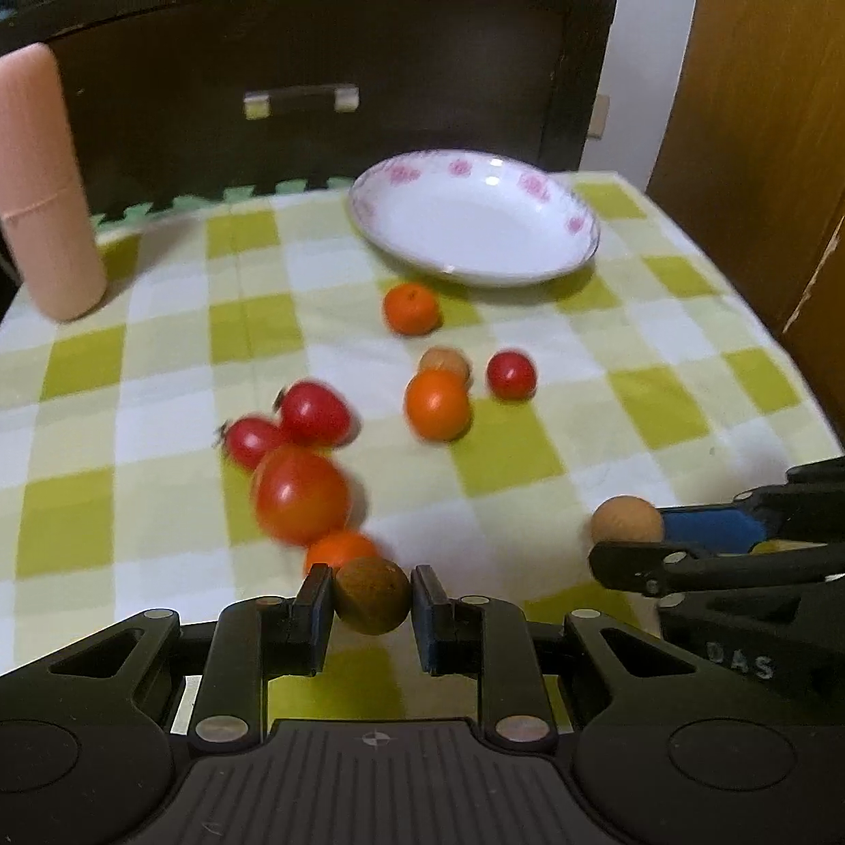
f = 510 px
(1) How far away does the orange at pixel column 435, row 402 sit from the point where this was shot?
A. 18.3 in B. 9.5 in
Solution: B. 9.5 in
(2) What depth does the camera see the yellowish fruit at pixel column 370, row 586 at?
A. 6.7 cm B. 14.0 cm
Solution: B. 14.0 cm
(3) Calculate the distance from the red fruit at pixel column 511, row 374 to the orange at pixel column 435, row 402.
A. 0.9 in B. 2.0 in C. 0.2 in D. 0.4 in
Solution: B. 2.0 in
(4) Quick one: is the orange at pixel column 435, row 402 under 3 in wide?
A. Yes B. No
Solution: A. Yes
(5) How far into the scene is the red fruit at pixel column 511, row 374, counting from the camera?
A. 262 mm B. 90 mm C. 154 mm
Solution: A. 262 mm
